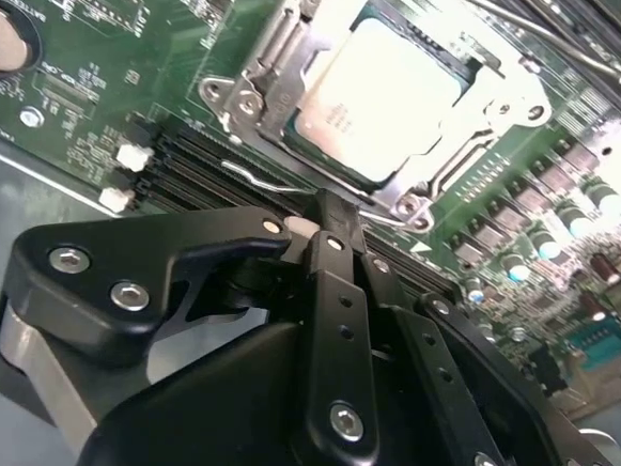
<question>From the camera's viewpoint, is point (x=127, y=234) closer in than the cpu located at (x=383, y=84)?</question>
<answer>Yes</answer>
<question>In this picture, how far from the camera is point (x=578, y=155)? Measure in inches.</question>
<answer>~5.8 in</answer>
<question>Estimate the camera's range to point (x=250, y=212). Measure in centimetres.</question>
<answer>~11.5 cm</answer>
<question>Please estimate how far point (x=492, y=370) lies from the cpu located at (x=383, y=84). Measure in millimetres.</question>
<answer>~89 mm</answer>
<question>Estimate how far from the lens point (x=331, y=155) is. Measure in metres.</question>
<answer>~0.150 m</answer>
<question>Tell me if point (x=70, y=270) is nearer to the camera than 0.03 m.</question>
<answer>No</answer>
